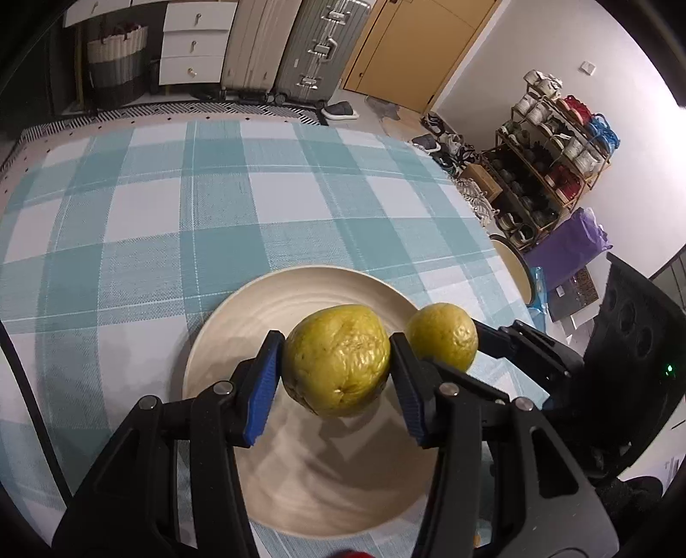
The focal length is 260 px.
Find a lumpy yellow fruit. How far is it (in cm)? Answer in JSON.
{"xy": [337, 353], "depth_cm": 9.5}
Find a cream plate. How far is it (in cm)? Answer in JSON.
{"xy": [313, 477], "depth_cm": 13.7}
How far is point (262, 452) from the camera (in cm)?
13.6
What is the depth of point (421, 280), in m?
0.270
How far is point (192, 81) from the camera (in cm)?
96.3
